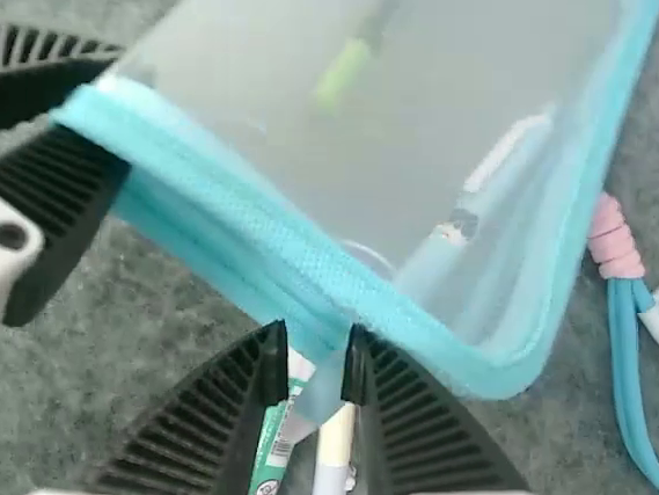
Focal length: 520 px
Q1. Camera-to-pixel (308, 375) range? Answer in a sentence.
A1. It's roughly 7.2in from the lens.

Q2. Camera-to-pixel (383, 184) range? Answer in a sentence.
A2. It's roughly 8.0in from the lens.

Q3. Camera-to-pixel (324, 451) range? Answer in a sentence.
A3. It's roughly 7.3in from the lens.

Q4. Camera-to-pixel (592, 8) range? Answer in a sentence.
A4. It's roughly 9.2in from the lens.

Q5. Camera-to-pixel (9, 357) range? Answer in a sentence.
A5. It's roughly 7.7in from the lens.

